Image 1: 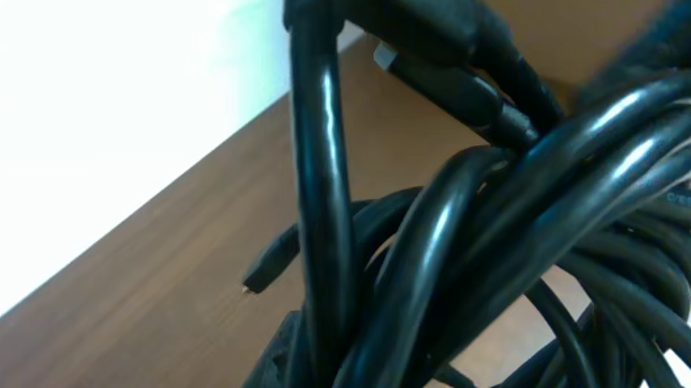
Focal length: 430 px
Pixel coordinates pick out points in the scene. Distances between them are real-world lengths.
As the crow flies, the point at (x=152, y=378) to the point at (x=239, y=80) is 0.457 meters.
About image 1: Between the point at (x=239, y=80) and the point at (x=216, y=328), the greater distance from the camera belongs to the point at (x=239, y=80).
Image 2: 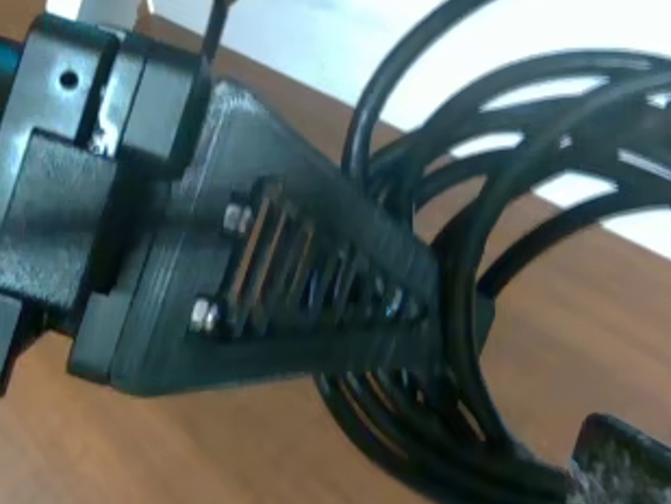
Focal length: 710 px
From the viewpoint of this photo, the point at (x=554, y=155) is 0.149 meters away.
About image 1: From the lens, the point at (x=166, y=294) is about 0.528 meters away.
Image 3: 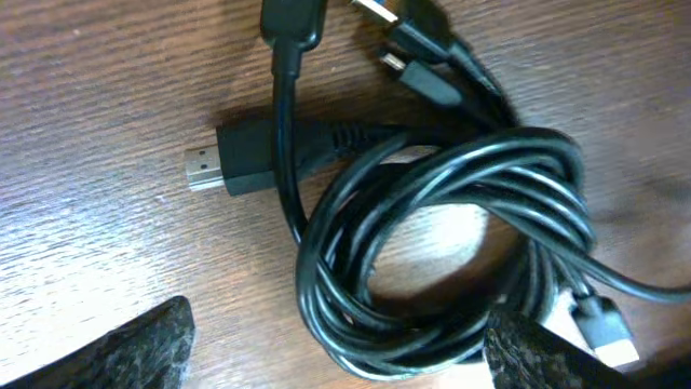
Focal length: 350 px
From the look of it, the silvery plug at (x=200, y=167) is 0.095 meters from the camera.
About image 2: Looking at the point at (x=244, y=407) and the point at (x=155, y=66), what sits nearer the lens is the point at (x=155, y=66).
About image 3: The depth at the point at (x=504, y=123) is 0.115 meters.
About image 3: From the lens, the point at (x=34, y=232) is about 0.113 meters away.
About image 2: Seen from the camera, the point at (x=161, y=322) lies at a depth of 0.135 meters.
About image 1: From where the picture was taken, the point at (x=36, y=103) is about 0.456 meters away.
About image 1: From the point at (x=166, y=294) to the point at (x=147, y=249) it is 0.083 meters.
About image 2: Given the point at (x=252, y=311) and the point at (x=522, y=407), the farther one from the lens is the point at (x=522, y=407).
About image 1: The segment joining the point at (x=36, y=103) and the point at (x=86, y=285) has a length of 0.231 meters.
